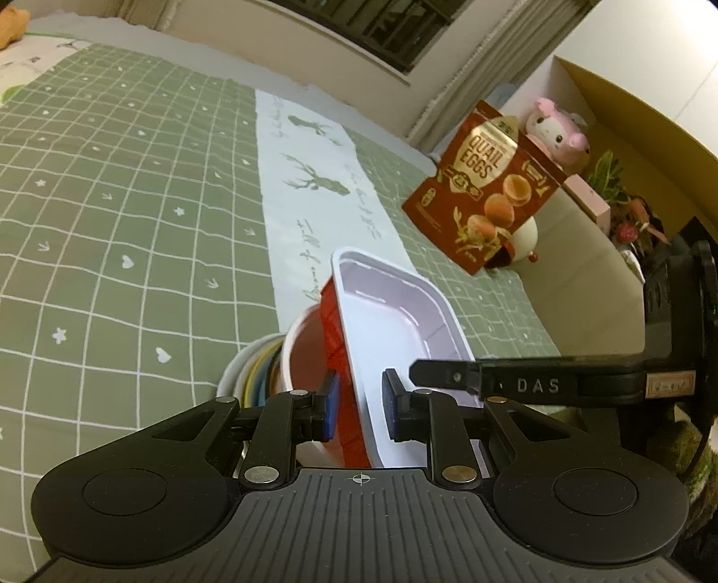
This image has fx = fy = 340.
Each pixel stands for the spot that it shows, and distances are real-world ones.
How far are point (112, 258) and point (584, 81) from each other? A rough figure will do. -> 1887 mm
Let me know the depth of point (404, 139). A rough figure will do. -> 2199 mm
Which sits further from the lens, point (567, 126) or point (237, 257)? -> point (567, 126)
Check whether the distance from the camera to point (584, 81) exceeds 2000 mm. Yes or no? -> no
